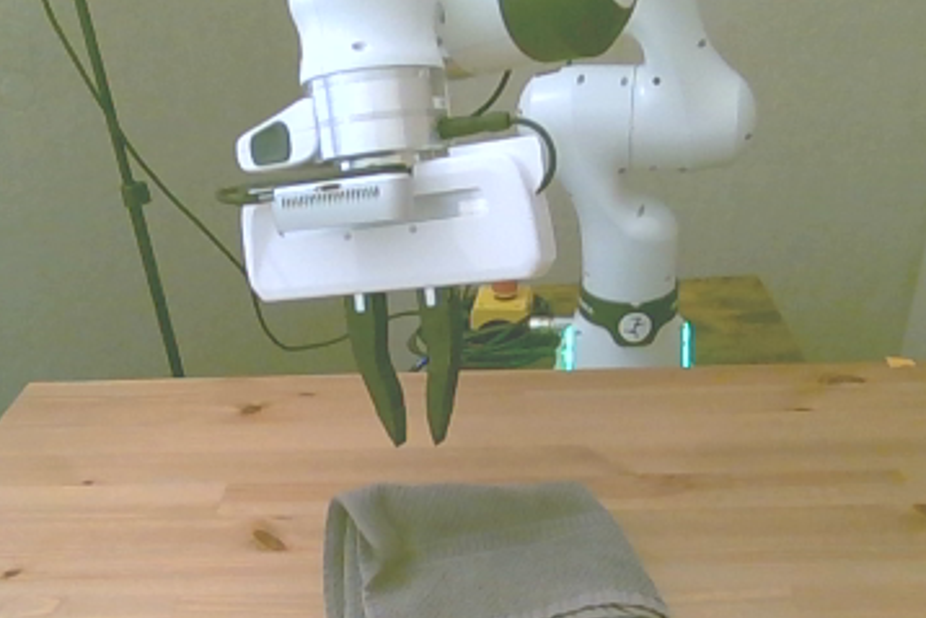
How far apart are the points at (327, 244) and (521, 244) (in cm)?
12.6
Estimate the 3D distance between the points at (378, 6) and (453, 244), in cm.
13.6
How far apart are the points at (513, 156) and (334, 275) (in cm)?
13.5
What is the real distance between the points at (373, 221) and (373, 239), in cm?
1.1
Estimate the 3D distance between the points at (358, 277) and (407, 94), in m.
0.113
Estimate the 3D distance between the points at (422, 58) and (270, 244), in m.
0.150
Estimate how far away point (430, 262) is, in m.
0.609
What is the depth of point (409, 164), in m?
0.598
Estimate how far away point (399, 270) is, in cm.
61.7
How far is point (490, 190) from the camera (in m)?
0.585
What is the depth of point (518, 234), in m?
0.585
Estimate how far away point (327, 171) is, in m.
0.617
